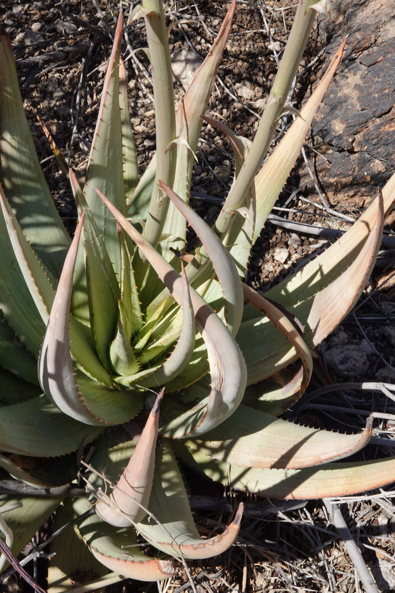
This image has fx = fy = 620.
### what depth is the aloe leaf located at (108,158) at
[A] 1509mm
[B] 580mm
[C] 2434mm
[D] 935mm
[D] 935mm

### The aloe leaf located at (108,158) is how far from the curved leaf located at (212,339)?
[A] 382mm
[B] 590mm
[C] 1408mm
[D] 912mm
[A] 382mm

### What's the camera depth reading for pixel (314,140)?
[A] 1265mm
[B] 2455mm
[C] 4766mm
[A] 1265mm

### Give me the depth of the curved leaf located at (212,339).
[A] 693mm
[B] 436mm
[A] 693mm

